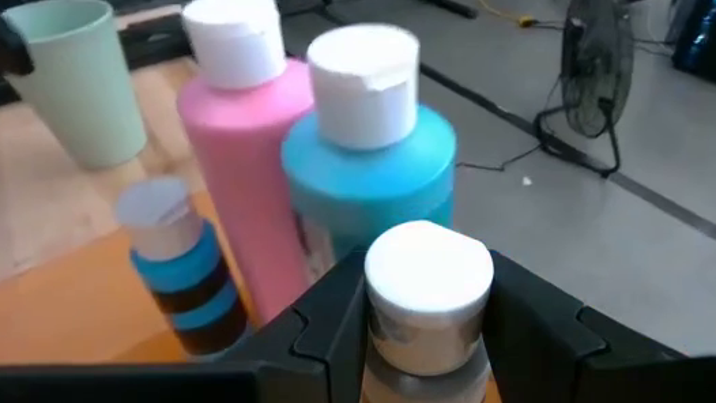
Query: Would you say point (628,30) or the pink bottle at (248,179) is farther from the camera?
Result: point (628,30)
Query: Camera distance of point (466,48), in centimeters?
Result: roughly 244.7cm
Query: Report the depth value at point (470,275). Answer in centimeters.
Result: roughly 8.8cm
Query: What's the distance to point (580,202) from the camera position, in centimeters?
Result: roughly 149.2cm
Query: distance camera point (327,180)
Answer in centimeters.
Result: roughly 11.3cm
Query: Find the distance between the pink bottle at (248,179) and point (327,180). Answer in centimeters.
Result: roughly 4.4cm
